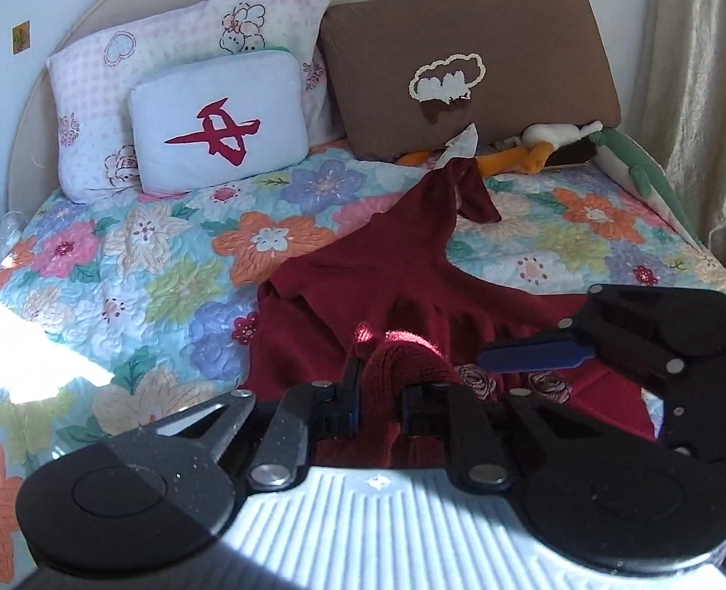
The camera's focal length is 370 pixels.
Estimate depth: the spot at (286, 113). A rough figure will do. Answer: about 24 in
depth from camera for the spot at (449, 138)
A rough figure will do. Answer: about 26 in
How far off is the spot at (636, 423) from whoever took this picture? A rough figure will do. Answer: about 11 in
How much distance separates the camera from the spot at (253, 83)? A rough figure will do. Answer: about 22 in
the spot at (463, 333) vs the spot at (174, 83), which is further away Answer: the spot at (174, 83)
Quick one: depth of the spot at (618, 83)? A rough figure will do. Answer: about 31 in
